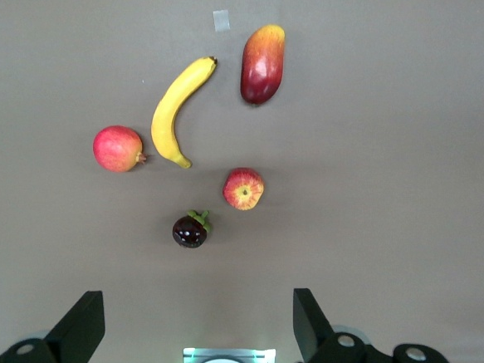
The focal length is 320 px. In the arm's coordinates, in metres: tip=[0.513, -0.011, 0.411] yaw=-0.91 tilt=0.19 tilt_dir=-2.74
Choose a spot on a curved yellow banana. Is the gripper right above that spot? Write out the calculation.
Curved yellow banana: pixel (195, 76)
Where the gripper would land: (226, 147)
Offset right in the image ≈ -0.046 m
Offset up in the image ≈ 0.122 m
Image right, in the arm's axes = (cos(yaw), sin(yaw)) = (cos(-0.91), sin(-0.91)) = (0.614, -0.790)
Image up, in the arm's axes = (-sin(yaw), cos(yaw)) = (0.790, 0.614)
Move = offset right × image right + offset up × image up = -0.046 × (0.614, -0.790) + 0.122 × (0.790, 0.614) = (0.068, 0.111) m
Goal = tip + move = (0.513, -0.011) + (0.068, 0.111) = (0.581, 0.100) m
Distance to move = √(0.068² + 0.111²) = 0.130 m
Lined up (within 0.02 m)? 0.130 ≥ 0.02, so no
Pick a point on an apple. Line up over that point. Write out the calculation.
Apple: pixel (243, 188)
Where the gripper would land: (226, 147)
Offset right in the image ≈ 0.029 m
Offset up in the image ≈ -0.058 m
Image right, in the arm's axes = (cos(yaw), sin(yaw)) = (cos(-0.91), sin(-0.91)) = (0.614, -0.790)
Image up, in the arm's axes = (-sin(yaw), cos(yaw)) = (0.790, 0.614)
Move = offset right × image right + offset up × image up = 0.029 × (0.614, -0.790) + (-0.058) × (0.790, 0.614) = (-0.028, -0.059) m
Goal = tip + move = (0.513, -0.011) + (-0.028, -0.059) = (0.485, -0.070) m
Distance to move = √((-0.028)² + (-0.059)²) = 0.065 m
Lined up to begin with (within 0.02 m)? 0.065 ≥ 0.02, so no
